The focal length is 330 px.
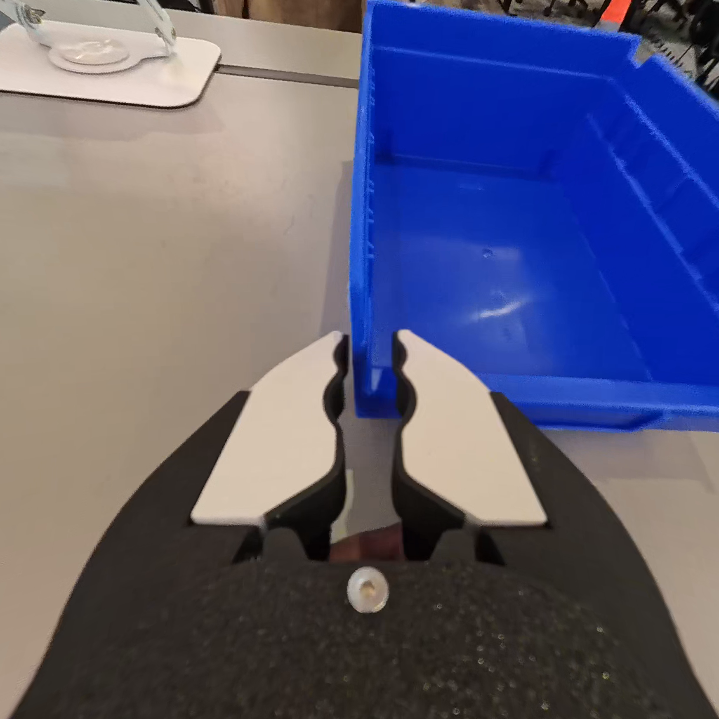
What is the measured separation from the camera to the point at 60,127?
30.5 centimetres

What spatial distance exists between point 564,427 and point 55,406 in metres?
0.258

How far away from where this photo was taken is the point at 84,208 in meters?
0.255

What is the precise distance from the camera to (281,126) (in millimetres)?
336

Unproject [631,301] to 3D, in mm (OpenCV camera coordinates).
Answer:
(195, -41, 229)

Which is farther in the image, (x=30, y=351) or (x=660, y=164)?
(x=660, y=164)

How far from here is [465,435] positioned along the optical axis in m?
0.079

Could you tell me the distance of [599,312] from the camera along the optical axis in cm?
23.7

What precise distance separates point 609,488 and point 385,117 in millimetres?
331

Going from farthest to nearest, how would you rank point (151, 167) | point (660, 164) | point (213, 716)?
point (151, 167) → point (660, 164) → point (213, 716)

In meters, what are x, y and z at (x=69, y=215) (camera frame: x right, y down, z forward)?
(-0.208, -0.104, 0.250)

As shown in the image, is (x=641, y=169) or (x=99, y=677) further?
(x=641, y=169)

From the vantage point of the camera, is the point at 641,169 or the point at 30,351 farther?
the point at 641,169

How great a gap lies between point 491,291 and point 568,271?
0.239ft

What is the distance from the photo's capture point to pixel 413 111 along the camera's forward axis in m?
0.292

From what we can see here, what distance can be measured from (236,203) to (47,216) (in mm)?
129

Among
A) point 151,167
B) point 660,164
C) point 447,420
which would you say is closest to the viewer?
point 447,420

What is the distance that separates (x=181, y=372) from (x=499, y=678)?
0.640ft

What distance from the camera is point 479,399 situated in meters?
0.090

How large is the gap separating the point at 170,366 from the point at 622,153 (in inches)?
13.98

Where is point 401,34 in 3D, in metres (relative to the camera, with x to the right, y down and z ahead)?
(0.033, -0.248, 0.252)

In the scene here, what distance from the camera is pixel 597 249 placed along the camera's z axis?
26.4 cm

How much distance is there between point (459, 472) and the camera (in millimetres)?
71
